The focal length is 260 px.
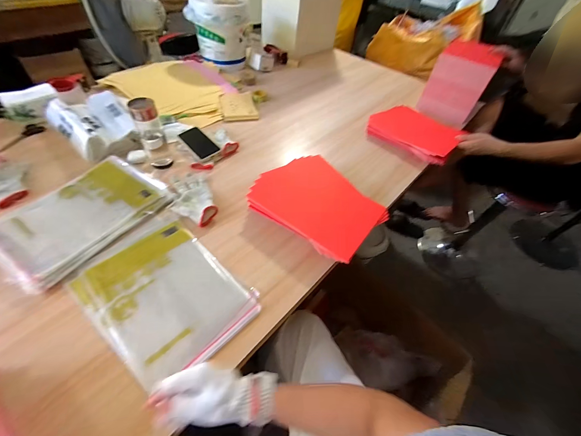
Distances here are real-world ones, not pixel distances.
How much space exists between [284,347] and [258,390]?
27.2cm

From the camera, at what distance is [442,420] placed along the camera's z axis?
0.757 metres

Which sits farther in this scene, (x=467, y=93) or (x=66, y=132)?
(x=467, y=93)

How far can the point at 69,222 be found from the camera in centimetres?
58.9

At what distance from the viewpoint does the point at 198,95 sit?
1028mm

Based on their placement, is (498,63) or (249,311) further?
(498,63)

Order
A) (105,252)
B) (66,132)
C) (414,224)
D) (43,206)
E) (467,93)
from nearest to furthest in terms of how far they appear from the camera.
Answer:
(105,252)
(43,206)
(66,132)
(467,93)
(414,224)

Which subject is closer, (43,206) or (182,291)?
(182,291)

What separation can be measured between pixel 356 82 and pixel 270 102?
1.636 ft

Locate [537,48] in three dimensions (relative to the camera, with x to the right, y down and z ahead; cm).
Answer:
(122.5, -83.8, 127.2)

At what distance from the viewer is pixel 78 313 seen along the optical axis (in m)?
0.488

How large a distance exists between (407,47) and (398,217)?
1.103 meters

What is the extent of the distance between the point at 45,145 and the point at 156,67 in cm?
53.3

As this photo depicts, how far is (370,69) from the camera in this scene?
1430mm

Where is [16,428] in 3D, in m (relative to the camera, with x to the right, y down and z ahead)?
(-0.389, 0.298, 0.364)

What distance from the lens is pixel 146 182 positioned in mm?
695

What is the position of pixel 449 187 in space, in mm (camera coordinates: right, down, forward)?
(883, -171, 1421)

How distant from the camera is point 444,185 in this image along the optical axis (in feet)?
4.742

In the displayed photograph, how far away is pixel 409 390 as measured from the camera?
1016mm

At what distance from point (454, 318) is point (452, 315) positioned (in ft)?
0.127

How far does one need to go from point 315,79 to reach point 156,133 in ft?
2.786

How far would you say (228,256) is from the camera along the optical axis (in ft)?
1.932

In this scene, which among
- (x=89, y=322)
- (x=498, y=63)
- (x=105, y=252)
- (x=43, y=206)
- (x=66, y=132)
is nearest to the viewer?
(x=89, y=322)
